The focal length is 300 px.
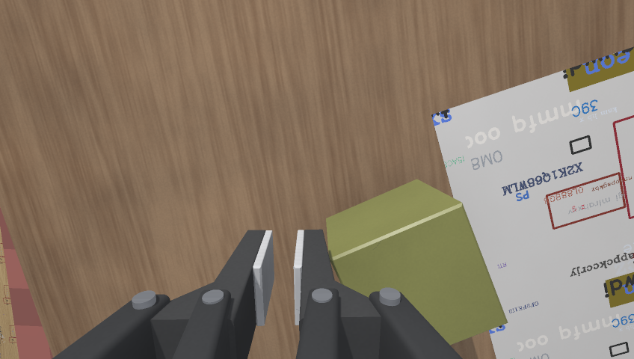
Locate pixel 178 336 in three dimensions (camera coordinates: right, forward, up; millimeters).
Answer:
(-30, 65, -34)

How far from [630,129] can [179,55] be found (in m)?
0.224

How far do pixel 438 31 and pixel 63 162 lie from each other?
0.647 ft

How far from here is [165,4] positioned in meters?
0.141

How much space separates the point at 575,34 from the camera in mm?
142

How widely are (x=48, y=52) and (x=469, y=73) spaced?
20.3 centimetres

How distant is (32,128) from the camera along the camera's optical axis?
0.494ft

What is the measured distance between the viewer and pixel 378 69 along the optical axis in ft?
0.476

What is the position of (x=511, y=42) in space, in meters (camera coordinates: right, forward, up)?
(0.092, 0.142, 0.065)

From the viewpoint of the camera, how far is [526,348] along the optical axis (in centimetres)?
17.0

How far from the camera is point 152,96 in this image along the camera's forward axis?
0.484 feet

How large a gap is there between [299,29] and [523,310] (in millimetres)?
189

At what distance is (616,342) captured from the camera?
0.553 ft

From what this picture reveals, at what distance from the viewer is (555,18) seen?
14.1cm

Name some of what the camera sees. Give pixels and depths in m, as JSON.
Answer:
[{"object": "cube", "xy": [418, 258], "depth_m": 0.107}]
